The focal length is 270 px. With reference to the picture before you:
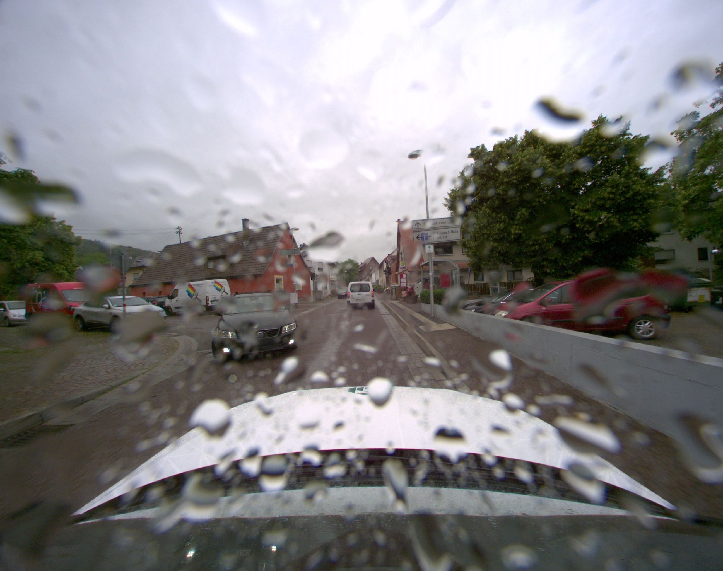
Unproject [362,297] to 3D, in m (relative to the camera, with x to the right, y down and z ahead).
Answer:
(-0.23, 0.85, 16.71)

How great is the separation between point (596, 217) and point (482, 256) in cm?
462

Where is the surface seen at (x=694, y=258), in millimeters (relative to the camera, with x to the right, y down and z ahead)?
(30364, -2336, 25045)

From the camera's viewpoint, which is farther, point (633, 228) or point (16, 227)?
point (633, 228)

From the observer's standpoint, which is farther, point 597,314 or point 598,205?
point 598,205

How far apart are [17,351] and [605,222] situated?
20.3 metres

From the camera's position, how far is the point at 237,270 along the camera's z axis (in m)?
24.2

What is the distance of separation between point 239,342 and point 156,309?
962 centimetres

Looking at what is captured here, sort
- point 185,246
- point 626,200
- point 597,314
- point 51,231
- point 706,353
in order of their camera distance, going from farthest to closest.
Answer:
point 51,231, point 185,246, point 626,200, point 597,314, point 706,353

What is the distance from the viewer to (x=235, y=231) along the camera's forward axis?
94.7 feet

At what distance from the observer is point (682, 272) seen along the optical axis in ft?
68.9

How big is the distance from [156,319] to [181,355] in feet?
25.2

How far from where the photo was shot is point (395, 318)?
461 inches

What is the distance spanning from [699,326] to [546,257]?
576 centimetres

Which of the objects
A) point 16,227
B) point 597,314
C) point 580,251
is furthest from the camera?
point 580,251

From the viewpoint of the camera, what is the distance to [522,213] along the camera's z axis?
40.3 feet

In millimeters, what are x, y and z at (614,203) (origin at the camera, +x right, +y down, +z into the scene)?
(10075, -3232, 11009)

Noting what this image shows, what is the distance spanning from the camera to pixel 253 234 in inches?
1089

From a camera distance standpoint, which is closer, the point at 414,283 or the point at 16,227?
the point at 16,227

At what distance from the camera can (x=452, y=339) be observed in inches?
240

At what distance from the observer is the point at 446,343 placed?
229 inches

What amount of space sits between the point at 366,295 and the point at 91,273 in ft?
206

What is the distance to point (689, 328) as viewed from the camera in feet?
25.2
